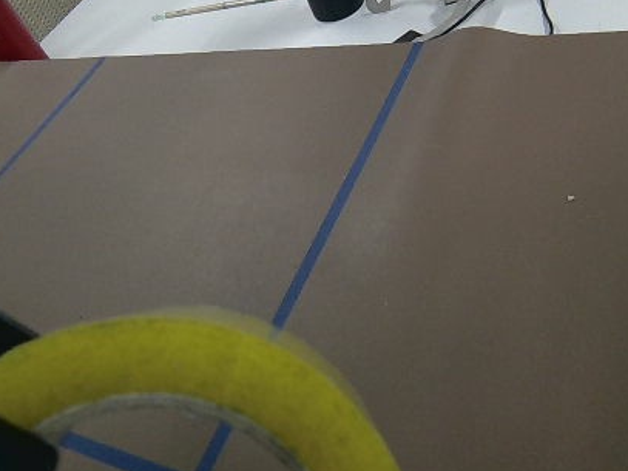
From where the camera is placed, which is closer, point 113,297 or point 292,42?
point 113,297

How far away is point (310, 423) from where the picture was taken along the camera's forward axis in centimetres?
11.6

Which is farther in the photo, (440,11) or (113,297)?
(440,11)

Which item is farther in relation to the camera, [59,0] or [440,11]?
[59,0]

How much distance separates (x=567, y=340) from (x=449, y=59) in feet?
0.911

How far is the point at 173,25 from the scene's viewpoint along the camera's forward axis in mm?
1064

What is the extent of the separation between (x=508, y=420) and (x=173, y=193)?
0.341m

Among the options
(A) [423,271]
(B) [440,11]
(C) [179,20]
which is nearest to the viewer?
(A) [423,271]

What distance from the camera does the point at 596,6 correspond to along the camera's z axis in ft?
2.352

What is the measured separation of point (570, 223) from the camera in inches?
16.98

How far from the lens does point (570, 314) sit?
393 mm

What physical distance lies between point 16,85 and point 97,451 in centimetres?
56.9

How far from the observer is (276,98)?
635 millimetres

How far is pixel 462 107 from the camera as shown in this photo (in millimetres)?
534

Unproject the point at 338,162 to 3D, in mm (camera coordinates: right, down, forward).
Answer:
(19, -56, 546)

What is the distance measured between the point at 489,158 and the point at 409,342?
15.1 cm

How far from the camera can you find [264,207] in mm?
544

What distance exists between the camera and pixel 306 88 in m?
0.627

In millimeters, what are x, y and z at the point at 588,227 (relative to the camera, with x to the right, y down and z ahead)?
(163, -5, 424)

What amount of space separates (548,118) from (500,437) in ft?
0.772

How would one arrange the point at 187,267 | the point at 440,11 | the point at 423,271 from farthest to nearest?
the point at 440,11
the point at 187,267
the point at 423,271

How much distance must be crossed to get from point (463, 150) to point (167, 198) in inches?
9.82

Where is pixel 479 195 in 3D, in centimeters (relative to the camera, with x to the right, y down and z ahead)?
(11.0, -2.7, 47.3)
